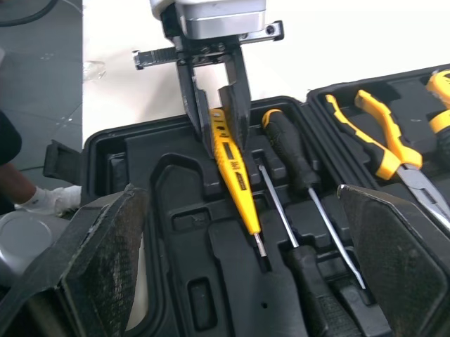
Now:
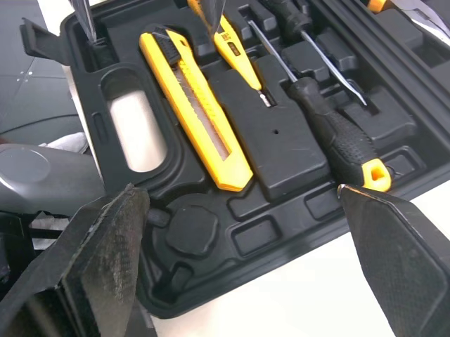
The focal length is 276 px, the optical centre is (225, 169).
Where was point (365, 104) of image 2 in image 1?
[364, 287]
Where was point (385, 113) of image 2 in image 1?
hidden
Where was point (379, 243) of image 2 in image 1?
on the gripper
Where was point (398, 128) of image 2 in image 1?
hidden
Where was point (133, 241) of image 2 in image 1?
on the gripper
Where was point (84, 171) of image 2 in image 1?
hidden
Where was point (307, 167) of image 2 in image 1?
out of view
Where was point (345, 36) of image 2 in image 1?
hidden
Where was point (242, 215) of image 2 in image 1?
out of view
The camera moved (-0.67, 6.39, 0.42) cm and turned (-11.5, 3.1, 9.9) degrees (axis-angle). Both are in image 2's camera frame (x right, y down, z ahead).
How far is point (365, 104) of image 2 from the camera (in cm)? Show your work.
Same point in image 1: (364, 287)
Lens distortion: small
With the camera's turn undone = (364, 287) rotated by (11.5, -3.1, -9.9) degrees = (351, 202)
Disparity in y = 202 - 104 = 98 px
Pixels from centre = 202 - 169 = 33 px
Depth = (focal length · move down - pixels from centre · move ahead) / disparity = (276 · 6.39 - 33 · 0.42) / 98 = (1763.64 - 13.86) / 98 = 1749.78 / 98 = 17.9 cm
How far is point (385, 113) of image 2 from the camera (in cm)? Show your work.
Same point in image 1: hidden, so can't triangulate
Depth by eye ≈ 16.7 cm
